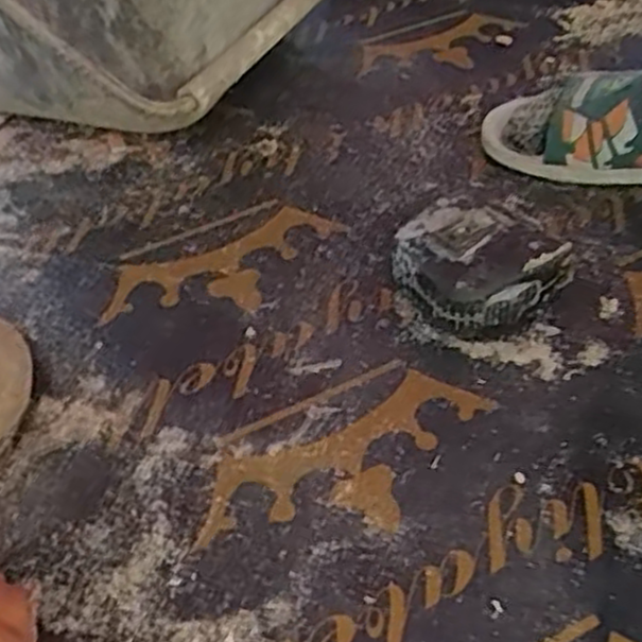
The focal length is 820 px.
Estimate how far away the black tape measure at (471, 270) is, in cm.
49.6
